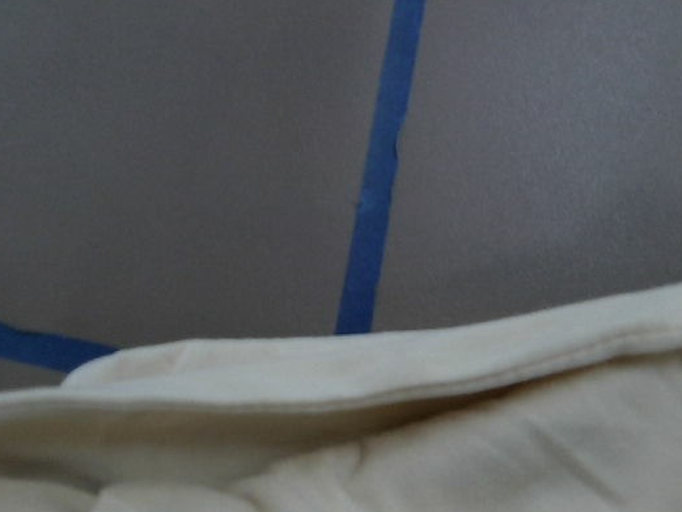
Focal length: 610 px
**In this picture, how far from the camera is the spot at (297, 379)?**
16.4 cm

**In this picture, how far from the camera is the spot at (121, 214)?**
18.5 cm

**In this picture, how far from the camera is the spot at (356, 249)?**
18.2 cm

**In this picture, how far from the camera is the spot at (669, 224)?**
18.3 cm

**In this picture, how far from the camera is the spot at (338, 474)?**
16.3 cm

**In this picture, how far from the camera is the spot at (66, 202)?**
18.6 cm

